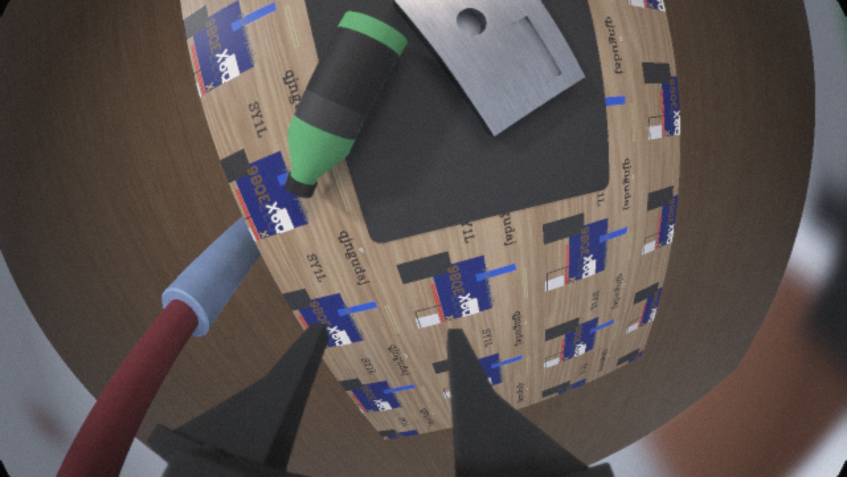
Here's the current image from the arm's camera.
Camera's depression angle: 64 degrees
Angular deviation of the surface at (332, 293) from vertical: 90 degrees
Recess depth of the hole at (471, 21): 1.9 cm
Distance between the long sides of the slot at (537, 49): 2.1 cm
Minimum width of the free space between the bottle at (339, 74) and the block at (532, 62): 1.7 cm
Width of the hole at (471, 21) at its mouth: 2.8 cm
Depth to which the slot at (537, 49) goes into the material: 0.6 cm
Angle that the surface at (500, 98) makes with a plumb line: 90 degrees
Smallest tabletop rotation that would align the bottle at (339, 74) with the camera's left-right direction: 61 degrees
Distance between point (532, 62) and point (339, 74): 17.8 cm
